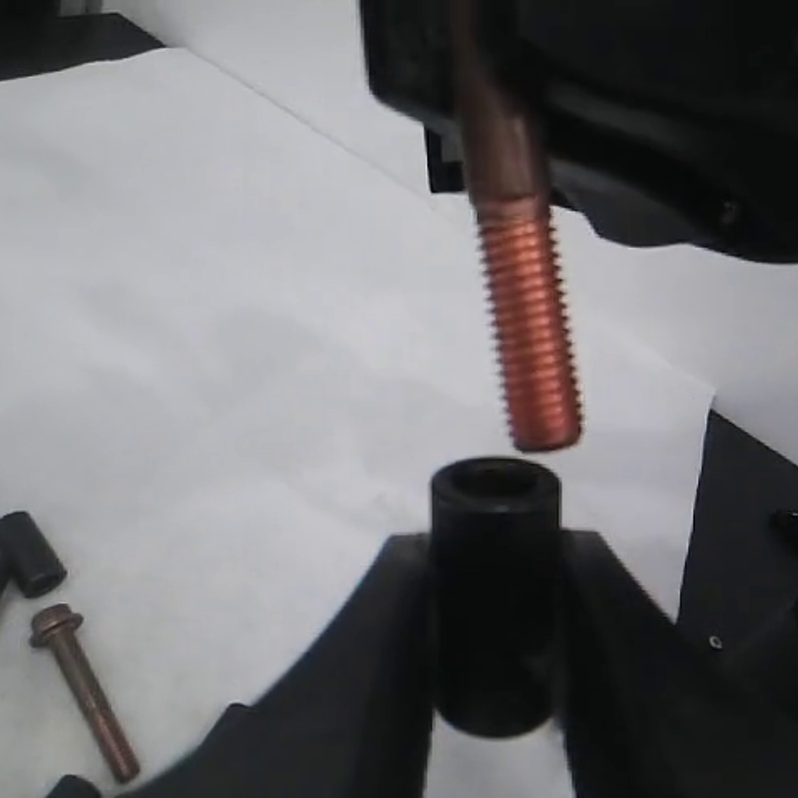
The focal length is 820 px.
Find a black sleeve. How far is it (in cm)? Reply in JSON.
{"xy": [497, 551], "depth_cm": 10.0}
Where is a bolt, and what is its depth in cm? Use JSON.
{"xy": [95, 705], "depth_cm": 31.1}
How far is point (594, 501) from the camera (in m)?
0.508
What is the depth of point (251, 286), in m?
0.539
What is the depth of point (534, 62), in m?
0.106
